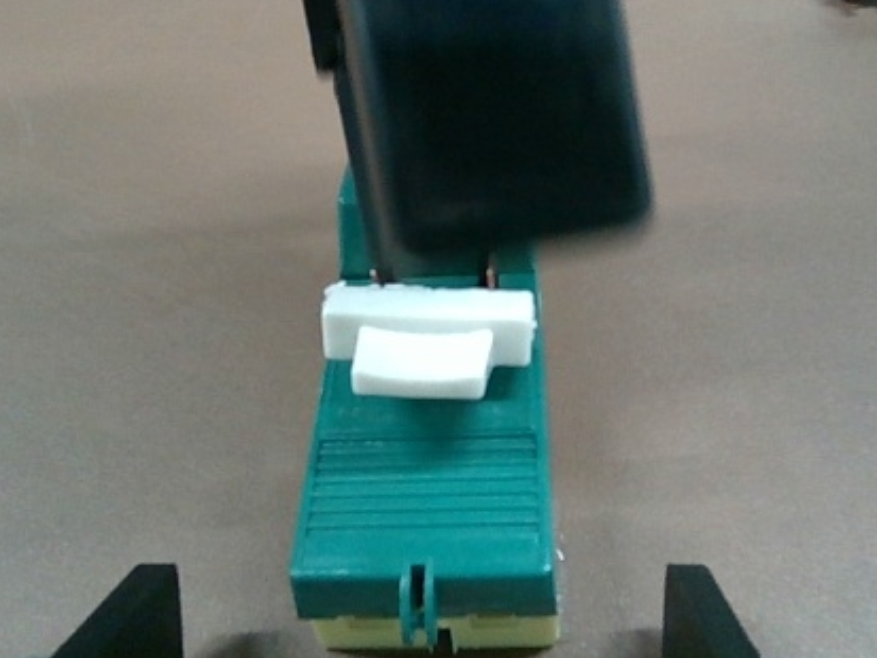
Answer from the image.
**How far would I have to move to get from the white lever at (425, 344) to the load switch at (425, 487) in a straight line?
A) 1.4 centimeters B) 2.4 centimeters**
B) 2.4 centimeters

**So how long's the white lever at (425, 344)?
A) 3.7 centimeters B) 2.4 centimeters C) 8.8 centimeters D) 5.7 centimeters**
A) 3.7 centimeters

**Find the depth of the load switch at (425, 487).
A) 38.6 centimeters B) 8.4 centimeters C) 13.9 centimeters D) 23.2 centimeters**
C) 13.9 centimeters

